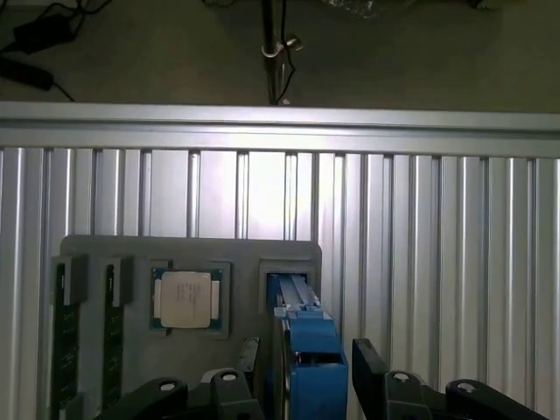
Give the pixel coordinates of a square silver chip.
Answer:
[185,297]

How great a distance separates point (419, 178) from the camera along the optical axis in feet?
0.92

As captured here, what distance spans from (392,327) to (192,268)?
0.546ft

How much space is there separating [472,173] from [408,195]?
2.24 inches

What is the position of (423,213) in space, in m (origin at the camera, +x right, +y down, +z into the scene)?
(0.117, 0.000, 0.280)

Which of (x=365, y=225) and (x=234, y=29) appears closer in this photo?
(x=365, y=225)

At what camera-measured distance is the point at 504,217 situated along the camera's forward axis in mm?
282

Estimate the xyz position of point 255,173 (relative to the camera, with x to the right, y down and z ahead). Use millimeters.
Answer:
(-19, -33, 279)

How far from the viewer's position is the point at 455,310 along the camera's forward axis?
278 millimetres

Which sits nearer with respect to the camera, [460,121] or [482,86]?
[460,121]

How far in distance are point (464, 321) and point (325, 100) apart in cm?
94.1

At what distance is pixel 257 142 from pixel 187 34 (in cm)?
102.7

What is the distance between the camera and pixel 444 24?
3.720ft

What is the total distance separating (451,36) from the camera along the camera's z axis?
1.13 m

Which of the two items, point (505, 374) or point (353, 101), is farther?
point (353, 101)

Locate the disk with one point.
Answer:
(301, 306)

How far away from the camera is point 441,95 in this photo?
111.8 cm

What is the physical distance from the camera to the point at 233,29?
1.12 metres

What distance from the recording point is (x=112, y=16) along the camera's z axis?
1111 mm
